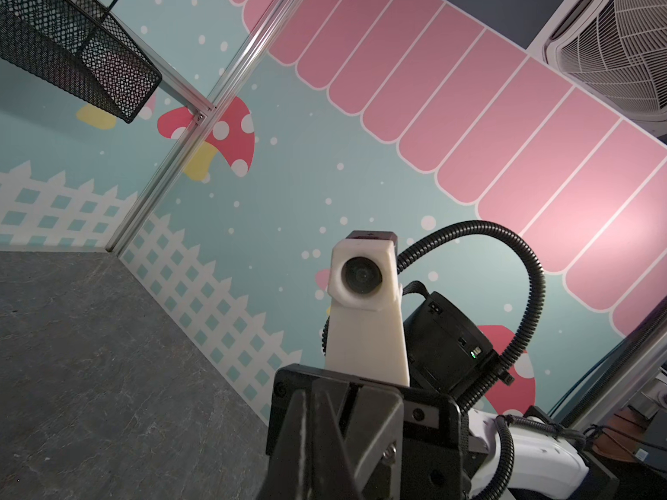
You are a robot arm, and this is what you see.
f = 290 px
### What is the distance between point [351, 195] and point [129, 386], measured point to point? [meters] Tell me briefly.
Going straight from point [351, 195] to point [129, 386] covers 0.551 m.

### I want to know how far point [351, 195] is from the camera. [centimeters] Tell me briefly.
Looking through the camera, point [351, 195] is about 67.3 cm away.

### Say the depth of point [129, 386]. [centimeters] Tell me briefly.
In this image, the depth of point [129, 386] is roughly 46.7 cm.

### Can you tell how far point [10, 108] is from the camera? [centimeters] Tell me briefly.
Point [10, 108] has a depth from the camera of 39.9 cm.

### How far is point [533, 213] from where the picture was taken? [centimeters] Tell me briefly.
In this image, the depth of point [533, 213] is roughly 62.3 cm.

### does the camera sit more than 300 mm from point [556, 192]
Yep.

